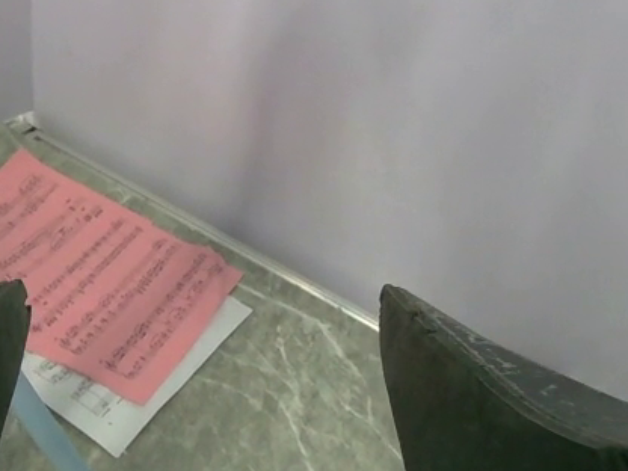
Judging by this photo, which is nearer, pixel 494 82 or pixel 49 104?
pixel 494 82

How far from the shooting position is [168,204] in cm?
74.5

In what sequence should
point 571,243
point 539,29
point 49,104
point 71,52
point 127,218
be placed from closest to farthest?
point 539,29 → point 571,243 → point 127,218 → point 71,52 → point 49,104

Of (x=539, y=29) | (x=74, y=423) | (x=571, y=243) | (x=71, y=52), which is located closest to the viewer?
(x=74, y=423)

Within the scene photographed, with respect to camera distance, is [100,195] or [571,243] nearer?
[571,243]

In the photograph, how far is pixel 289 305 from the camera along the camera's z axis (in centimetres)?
66.1

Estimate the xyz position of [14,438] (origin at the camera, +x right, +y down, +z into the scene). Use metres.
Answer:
(-0.227, 0.154, 0.469)

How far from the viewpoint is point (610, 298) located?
618 millimetres

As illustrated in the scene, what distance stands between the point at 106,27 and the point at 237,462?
0.494 meters

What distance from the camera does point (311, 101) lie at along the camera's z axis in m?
0.648

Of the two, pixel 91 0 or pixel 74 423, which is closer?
pixel 74 423

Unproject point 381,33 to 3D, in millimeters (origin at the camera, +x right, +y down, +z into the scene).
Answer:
(58, -179, 588)

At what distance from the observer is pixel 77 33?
2.405 ft

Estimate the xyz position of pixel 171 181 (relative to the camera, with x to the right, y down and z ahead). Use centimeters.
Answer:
(-17.4, -6.5, 77.6)

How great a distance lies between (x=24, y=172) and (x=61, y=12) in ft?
0.643

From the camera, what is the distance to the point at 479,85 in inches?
22.65

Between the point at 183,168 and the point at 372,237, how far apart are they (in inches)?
9.39

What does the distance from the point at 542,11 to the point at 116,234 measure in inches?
17.57

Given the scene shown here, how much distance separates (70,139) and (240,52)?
0.303 metres

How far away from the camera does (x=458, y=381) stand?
10.3 cm

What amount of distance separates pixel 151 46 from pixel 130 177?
0.179m

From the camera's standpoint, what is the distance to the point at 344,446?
1.803 ft

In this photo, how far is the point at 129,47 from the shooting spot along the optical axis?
2.332 ft
